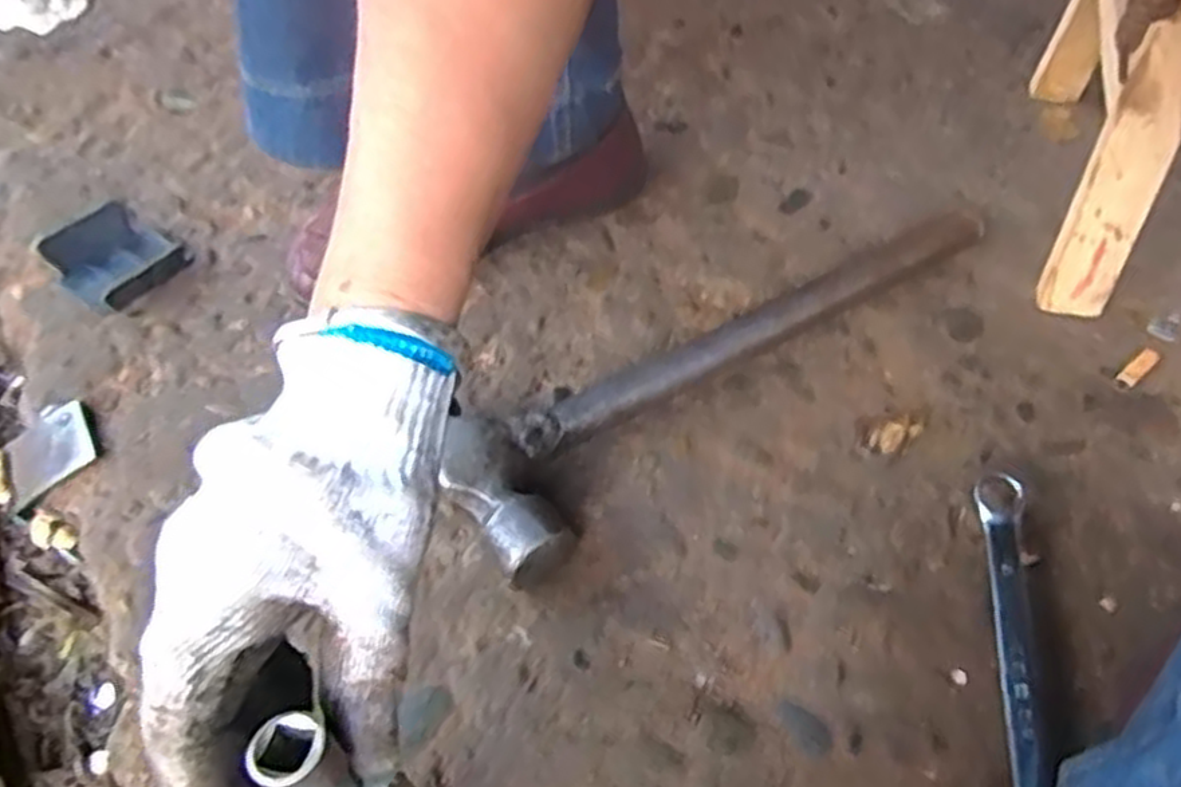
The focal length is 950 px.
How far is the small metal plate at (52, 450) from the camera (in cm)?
51.4
